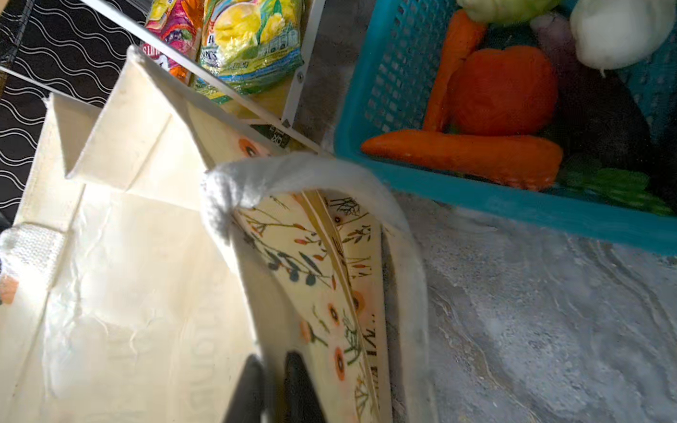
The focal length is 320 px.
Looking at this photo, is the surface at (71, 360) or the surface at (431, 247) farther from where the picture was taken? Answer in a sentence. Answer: Of the pair the surface at (71, 360) and the surface at (431, 247), the one farther out is the surface at (431, 247).
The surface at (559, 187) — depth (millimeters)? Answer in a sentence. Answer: Looking through the camera, the surface at (559, 187) is about 268 mm away.
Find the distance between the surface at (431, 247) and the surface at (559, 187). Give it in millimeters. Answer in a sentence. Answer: A straight line from the surface at (431, 247) to the surface at (559, 187) would be 107 mm long.
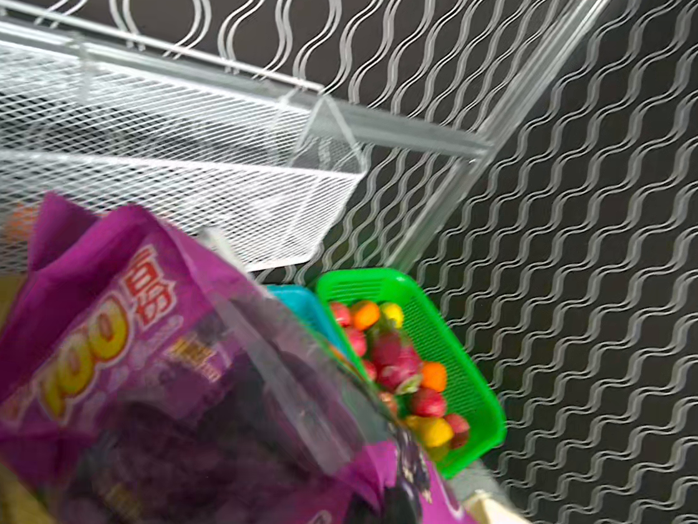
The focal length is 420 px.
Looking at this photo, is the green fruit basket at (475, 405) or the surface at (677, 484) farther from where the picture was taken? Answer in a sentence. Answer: Of the pair the green fruit basket at (475, 405) and the surface at (677, 484), the one farther out is the green fruit basket at (475, 405).
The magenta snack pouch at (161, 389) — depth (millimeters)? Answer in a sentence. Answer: Looking through the camera, the magenta snack pouch at (161, 389) is about 124 mm away.
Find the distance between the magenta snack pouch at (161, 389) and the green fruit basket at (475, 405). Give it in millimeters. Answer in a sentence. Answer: A straight line from the magenta snack pouch at (161, 389) to the green fruit basket at (475, 405) would be 729 mm long.
